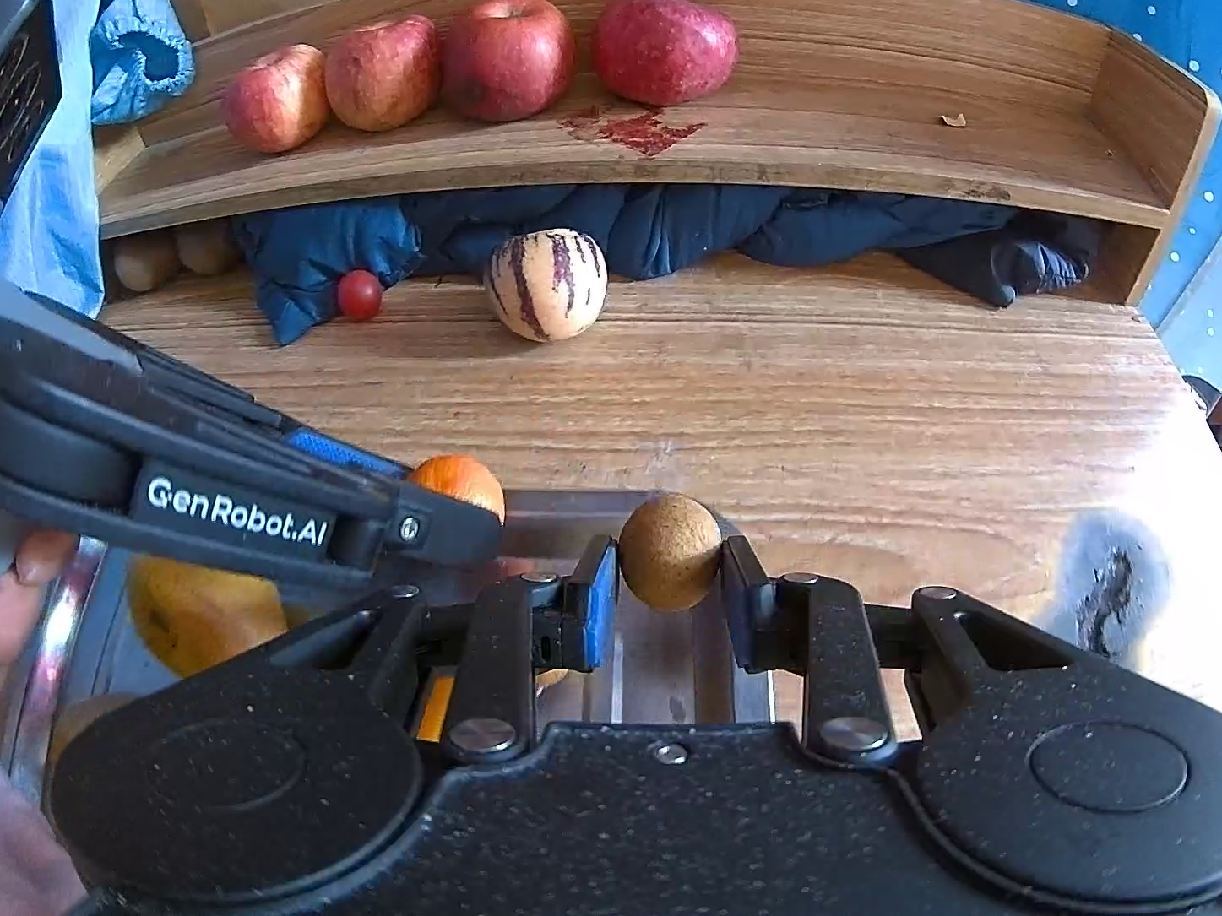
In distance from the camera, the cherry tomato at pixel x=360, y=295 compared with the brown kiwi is farther.
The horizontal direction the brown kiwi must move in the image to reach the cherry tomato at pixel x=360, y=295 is left.
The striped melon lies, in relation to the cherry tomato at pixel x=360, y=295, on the right side of it in the image.
